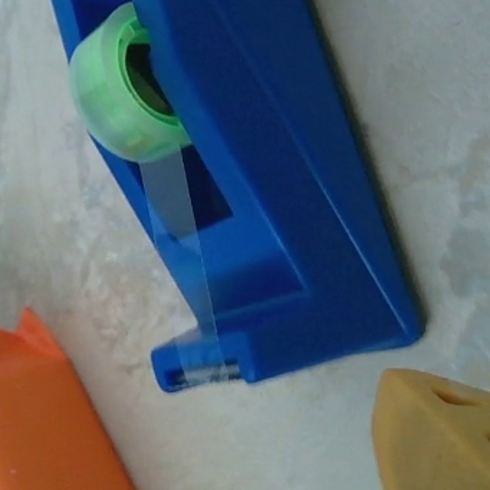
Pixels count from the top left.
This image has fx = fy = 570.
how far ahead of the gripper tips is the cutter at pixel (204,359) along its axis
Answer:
Estimated 43 mm.
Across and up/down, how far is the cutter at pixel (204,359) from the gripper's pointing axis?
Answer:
The in-plane displacement from the gripper axis to the cutter at pixel (204,359) amounts to 5 mm right and 33 mm down.
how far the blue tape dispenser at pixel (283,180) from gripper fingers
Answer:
About 77 mm from the blue tape dispenser at pixel (283,180).
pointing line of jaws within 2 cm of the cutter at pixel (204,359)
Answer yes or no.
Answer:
No
